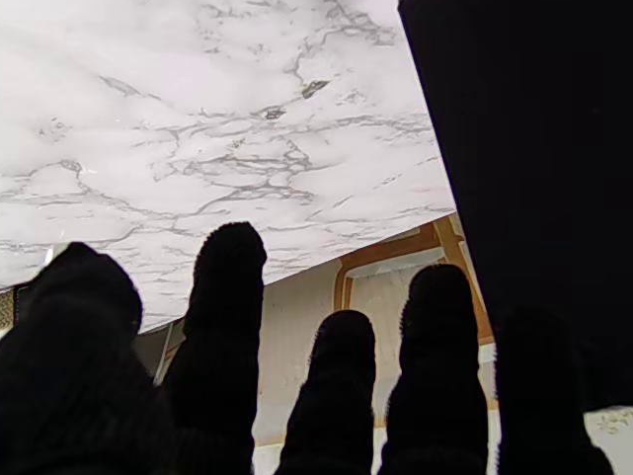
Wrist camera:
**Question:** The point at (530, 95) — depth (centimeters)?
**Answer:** It's roughly 15.8cm from the lens.

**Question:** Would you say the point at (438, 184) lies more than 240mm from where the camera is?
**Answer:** Yes.

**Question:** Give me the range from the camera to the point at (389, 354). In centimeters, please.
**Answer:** Depth: 60.5cm.

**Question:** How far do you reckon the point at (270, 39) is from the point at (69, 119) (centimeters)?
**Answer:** 9.0cm or so.

